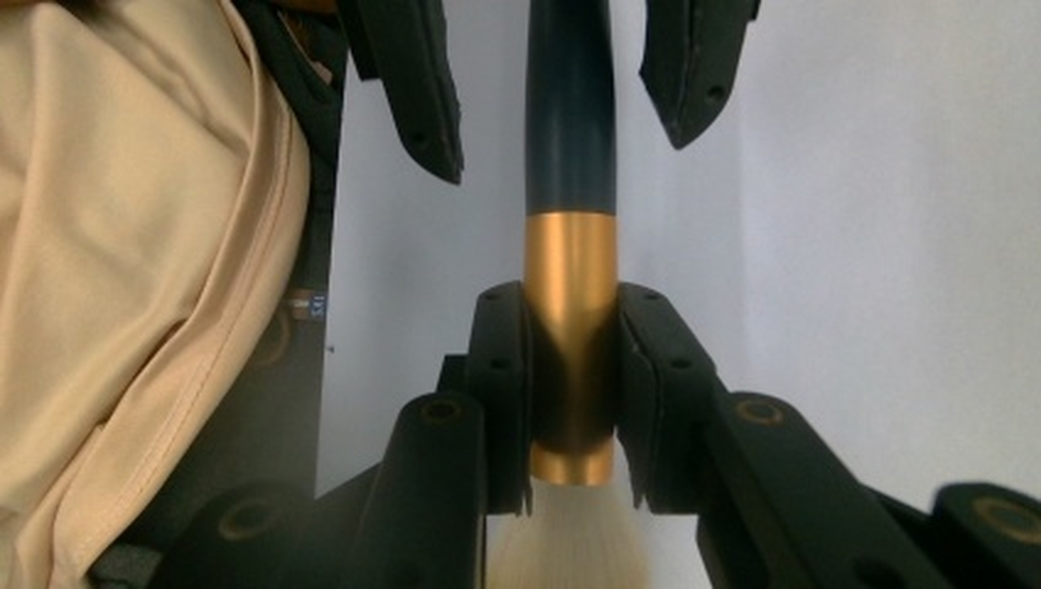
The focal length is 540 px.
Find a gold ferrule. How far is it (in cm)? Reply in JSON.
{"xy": [573, 239], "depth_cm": 8.6}
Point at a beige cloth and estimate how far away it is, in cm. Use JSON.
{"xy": [153, 153], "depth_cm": 20.4}
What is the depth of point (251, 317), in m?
0.207
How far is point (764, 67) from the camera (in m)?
0.148
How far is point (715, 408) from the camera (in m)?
0.064
